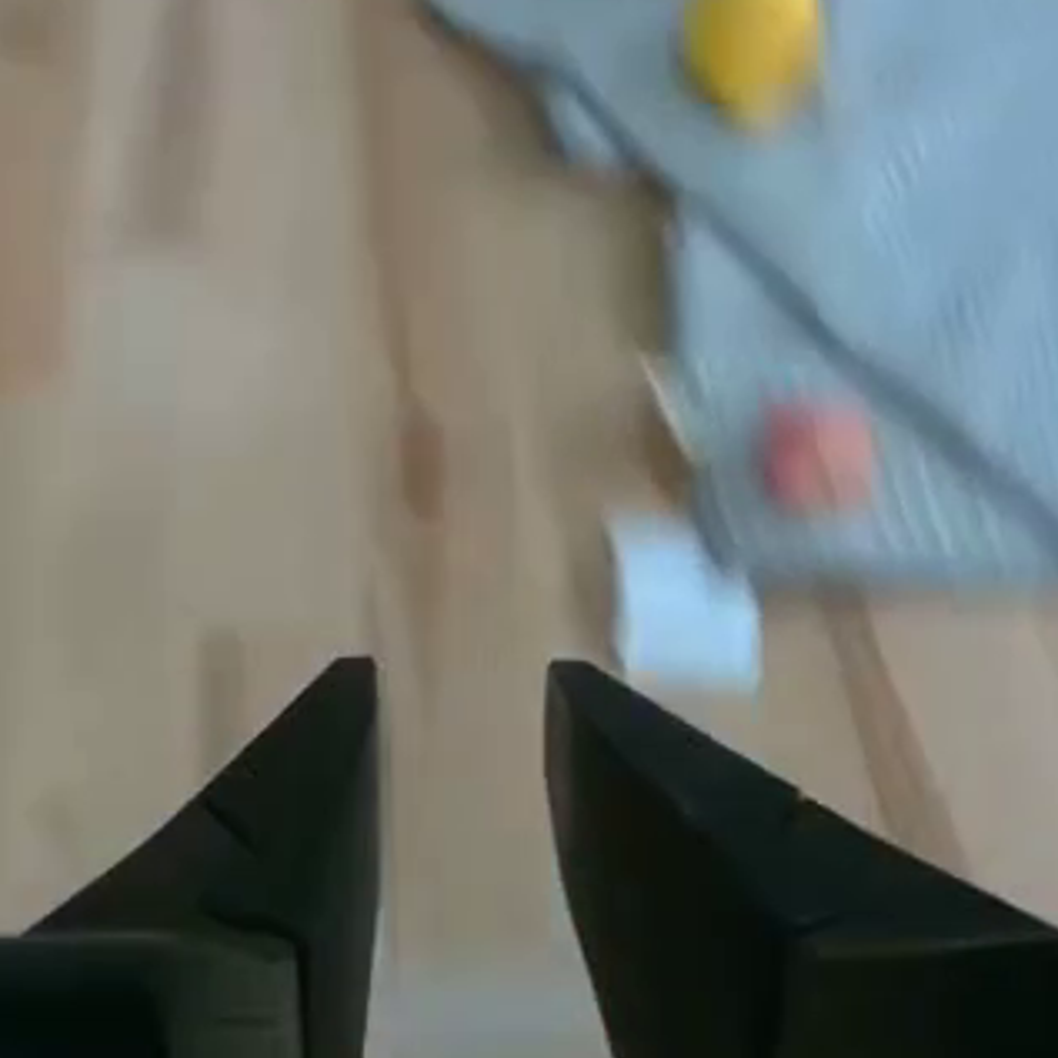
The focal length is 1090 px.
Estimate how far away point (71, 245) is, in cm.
34.9
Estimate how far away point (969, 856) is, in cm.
26.0
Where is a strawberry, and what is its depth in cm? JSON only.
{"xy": [822, 452], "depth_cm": 29.0}
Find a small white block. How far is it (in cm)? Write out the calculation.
Pixel: (682, 605)
Edges: (685, 525), (685, 689)
Size in the image = 689 − 525 = 164 px
Physical size ≈ 4.5 cm
Distance from the camera = focal length × physical size ÷ size in the image = 1090 × 4.5 ÷ 164 = 29.9 cm
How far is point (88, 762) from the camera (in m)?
0.272
